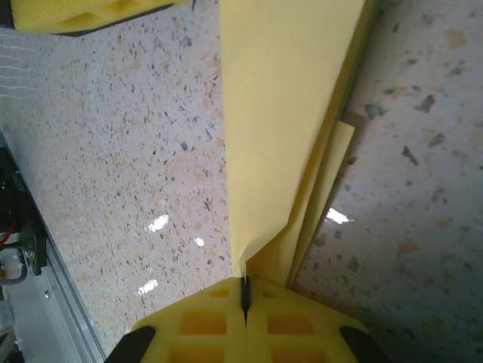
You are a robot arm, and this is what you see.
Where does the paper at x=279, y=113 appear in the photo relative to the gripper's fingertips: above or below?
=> Above.
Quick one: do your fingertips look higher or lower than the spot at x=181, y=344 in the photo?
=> Higher.
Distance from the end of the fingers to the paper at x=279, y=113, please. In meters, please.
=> 0.056 m.
